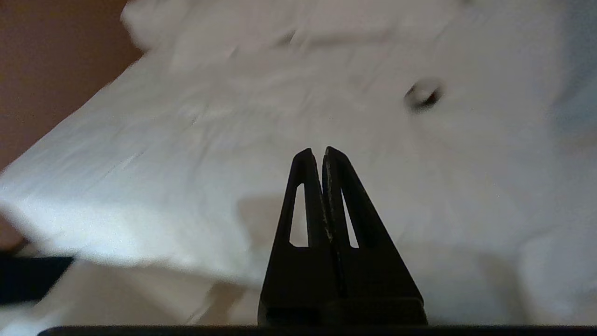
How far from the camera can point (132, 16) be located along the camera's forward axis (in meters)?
1.371

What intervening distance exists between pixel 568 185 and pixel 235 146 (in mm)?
549

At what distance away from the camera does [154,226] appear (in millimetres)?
665

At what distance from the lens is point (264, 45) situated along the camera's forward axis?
101.5 cm

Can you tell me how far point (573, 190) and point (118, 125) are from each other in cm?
111.8

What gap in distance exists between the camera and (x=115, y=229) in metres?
0.747

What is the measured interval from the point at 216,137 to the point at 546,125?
608 mm

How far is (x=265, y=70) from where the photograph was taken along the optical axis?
885 millimetres

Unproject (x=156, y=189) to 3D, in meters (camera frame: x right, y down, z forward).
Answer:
(-0.311, 0.042, 0.656)

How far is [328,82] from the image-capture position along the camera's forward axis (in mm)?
715

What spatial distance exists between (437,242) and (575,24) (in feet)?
0.973

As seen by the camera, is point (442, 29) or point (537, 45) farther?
point (442, 29)

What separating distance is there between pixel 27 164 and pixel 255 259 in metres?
0.940

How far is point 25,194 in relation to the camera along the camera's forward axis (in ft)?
2.971

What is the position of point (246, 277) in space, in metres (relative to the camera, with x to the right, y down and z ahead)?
(-0.115, 0.235, 0.660)

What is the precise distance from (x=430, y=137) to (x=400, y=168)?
0.258ft

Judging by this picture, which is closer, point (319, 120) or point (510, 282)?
point (510, 282)

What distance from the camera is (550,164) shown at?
0.361 meters

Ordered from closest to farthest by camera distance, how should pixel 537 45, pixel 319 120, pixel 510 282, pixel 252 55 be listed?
pixel 510 282, pixel 537 45, pixel 319 120, pixel 252 55

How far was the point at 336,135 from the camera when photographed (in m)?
0.568

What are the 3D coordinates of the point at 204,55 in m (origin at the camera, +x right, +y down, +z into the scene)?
(-0.350, -0.425, 1.108)

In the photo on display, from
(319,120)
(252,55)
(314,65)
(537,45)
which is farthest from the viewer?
(252,55)

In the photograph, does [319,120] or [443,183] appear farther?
[319,120]
